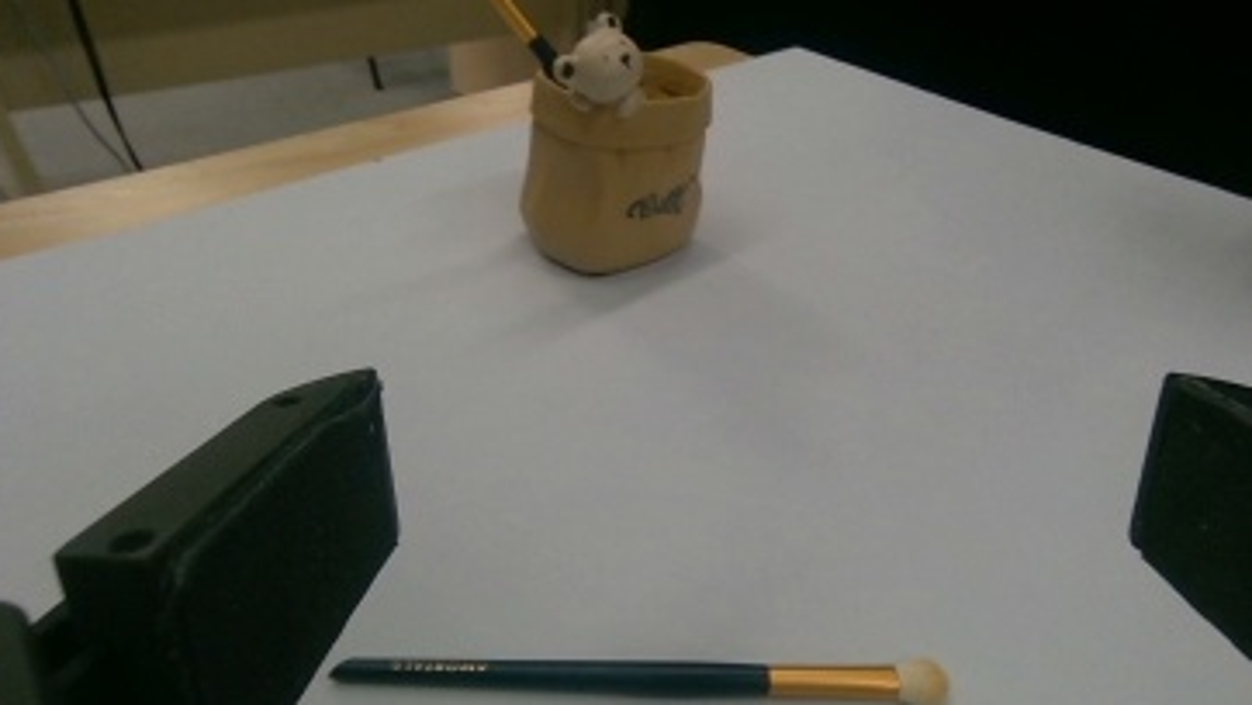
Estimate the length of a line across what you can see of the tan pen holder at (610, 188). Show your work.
Physical size: about 7.4 cm
Edge pixels: (530, 155), (698, 172)
Size in pixels = sqrt((698 - 530)^2 + (172 - 155)^2) = 169 px
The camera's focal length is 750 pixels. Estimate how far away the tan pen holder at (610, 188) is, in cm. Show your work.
Distance = focal length * physical size / size in pixels = 750 * 7.4 / 169 = 32.8 cm
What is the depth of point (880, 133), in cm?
51.2
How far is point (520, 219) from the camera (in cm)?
37.4
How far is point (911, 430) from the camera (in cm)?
28.3
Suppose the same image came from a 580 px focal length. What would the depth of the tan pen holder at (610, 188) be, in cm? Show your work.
Distance = focal length * physical size / size in pixels = 580 * 7.4 / 169 = 25.4 cm
